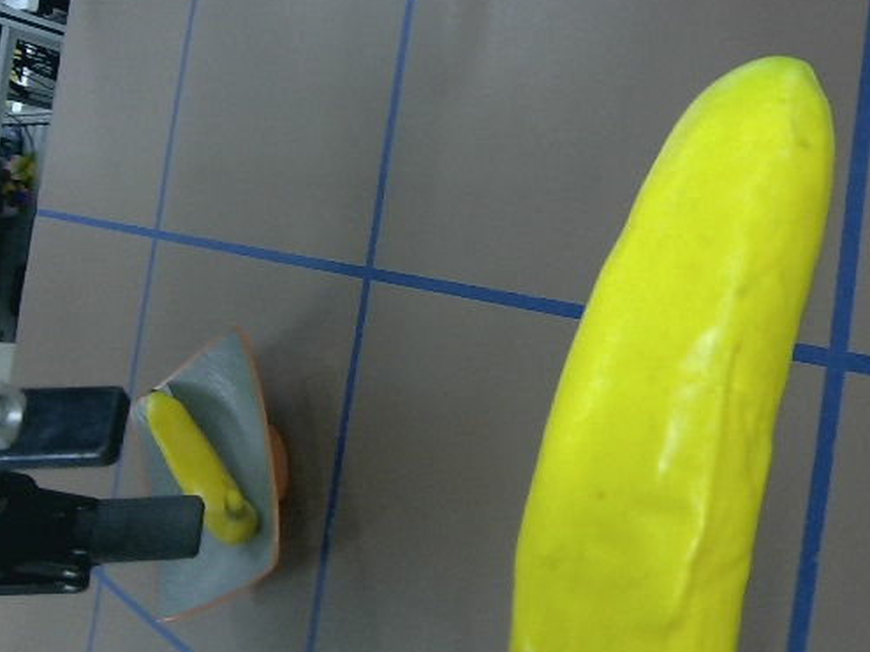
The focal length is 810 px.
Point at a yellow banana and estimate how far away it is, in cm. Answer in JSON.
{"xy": [638, 533], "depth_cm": 12.8}
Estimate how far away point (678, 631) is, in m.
0.125
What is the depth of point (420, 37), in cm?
68.0
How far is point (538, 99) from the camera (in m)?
0.587
